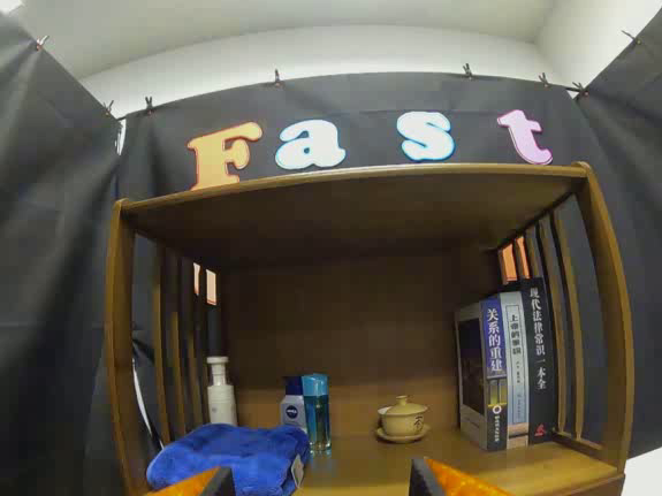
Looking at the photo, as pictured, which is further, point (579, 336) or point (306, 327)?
point (306, 327)

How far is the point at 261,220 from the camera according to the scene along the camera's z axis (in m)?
0.502

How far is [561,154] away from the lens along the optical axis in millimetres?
1283

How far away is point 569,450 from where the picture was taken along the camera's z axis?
0.362 meters

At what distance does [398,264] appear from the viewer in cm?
72.1

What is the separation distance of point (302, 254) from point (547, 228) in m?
0.416

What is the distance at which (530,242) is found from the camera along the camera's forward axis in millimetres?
559

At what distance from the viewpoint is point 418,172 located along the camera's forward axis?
40.5 cm

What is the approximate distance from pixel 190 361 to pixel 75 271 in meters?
0.761

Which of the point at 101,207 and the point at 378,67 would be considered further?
the point at 378,67

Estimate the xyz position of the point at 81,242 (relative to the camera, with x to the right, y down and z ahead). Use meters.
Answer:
(-0.825, -0.064, 1.067)

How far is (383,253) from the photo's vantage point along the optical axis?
70.0cm

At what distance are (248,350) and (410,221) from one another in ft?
1.357

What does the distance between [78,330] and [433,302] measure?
98.6 centimetres

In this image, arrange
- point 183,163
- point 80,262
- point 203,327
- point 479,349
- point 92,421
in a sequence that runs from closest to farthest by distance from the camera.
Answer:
point 479,349 < point 203,327 < point 92,421 < point 80,262 < point 183,163

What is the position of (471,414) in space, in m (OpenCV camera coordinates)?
(0.230, 0.296, 0.518)

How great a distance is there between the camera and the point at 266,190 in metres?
0.421

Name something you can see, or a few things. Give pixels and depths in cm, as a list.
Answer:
- white pump bottle (219,391): 54.9 cm
- folded blue towel (231,458): 35.2 cm
- lidded tea cup (403,417): 53.7 cm
- wooden countertop (381,477): 38.7 cm
